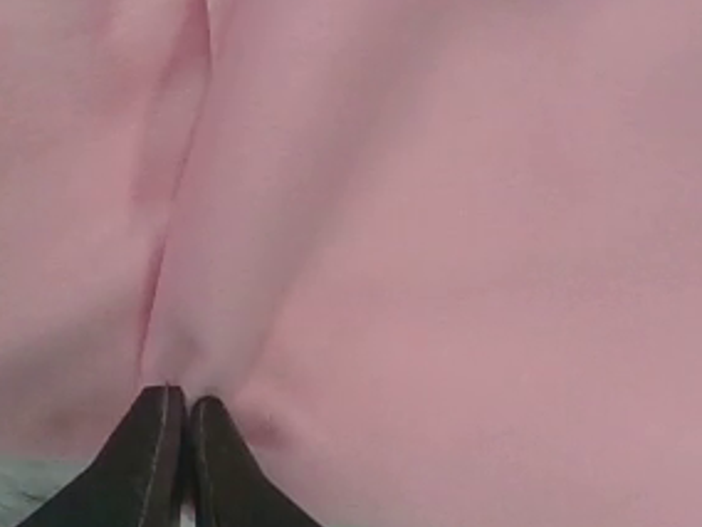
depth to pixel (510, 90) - 6.5 inches
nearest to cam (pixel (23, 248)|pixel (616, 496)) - Pixel (23, 248)
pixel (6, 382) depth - 5.9 inches
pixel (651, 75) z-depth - 6.8 inches
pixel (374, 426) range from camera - 6.5 inches
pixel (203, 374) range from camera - 6.1 inches
